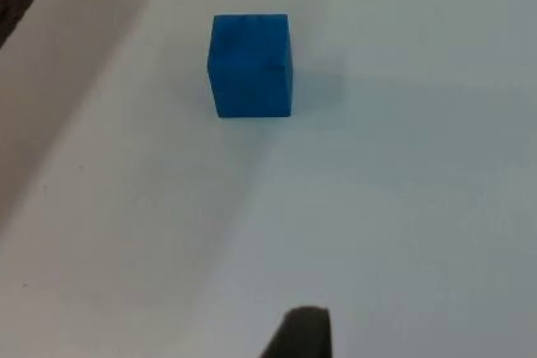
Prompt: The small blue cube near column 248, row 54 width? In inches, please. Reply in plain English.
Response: The estimated width of the small blue cube near column 248, row 54 is 2.0 inches.

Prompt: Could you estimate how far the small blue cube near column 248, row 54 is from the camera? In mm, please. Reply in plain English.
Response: The small blue cube near column 248, row 54 sits 479 millimeters from the camera.

